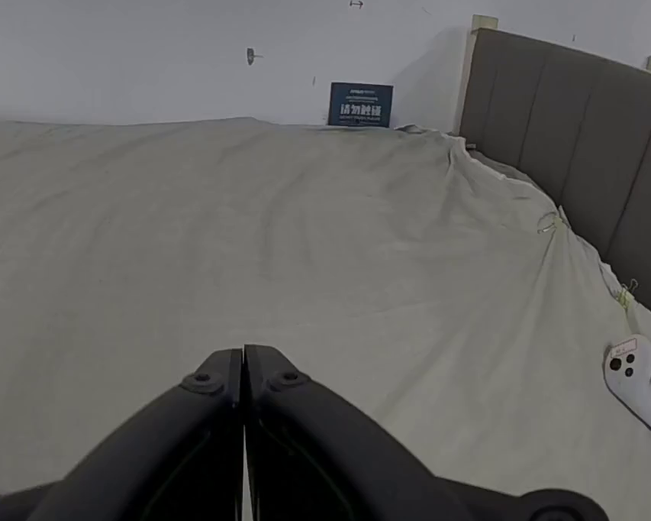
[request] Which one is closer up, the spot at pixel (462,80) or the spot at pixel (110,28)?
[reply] spot at pixel (110,28)
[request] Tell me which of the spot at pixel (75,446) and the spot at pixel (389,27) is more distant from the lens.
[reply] spot at pixel (389,27)
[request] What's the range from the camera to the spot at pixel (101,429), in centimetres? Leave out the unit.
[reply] 33.5
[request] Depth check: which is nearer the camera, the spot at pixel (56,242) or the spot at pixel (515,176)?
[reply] spot at pixel (56,242)
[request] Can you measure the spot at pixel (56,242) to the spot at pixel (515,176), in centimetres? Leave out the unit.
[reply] 79.6
